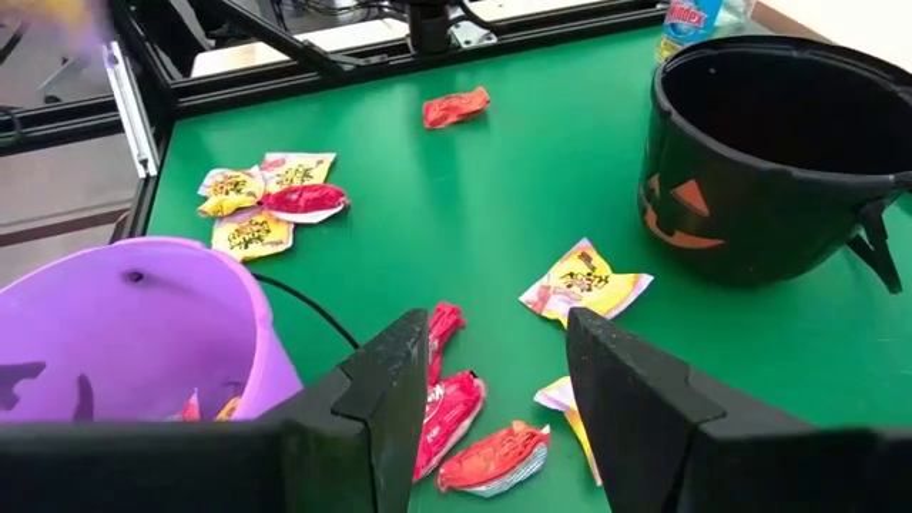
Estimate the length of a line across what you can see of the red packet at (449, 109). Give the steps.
Physical span: about 7.8 cm
Edge pixels: (423, 117), (487, 98)
Apparent span = sqrt((487 - 423)^2 + (117 - 98)^2) = 67 px
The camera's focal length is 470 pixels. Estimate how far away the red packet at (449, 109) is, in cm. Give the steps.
Depth = focal length * physical span / apparent span = 470 * 7.8 / 67 = 54.7 cm
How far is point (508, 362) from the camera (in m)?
0.35
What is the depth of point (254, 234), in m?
0.44
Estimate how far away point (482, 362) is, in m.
0.35
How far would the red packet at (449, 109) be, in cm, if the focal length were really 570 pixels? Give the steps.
Depth = focal length * physical span / apparent span = 570 * 7.8 / 67 = 66.4 cm
